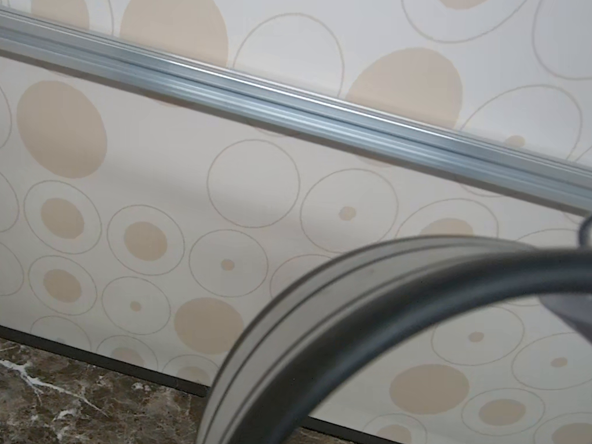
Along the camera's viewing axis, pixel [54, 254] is 18.8 inches out.
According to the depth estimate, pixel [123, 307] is 20.7 inches from the camera.
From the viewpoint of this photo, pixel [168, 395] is 21.2 inches away.
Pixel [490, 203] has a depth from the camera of 18.6 inches.
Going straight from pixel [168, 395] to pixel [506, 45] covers 21.2 inches.
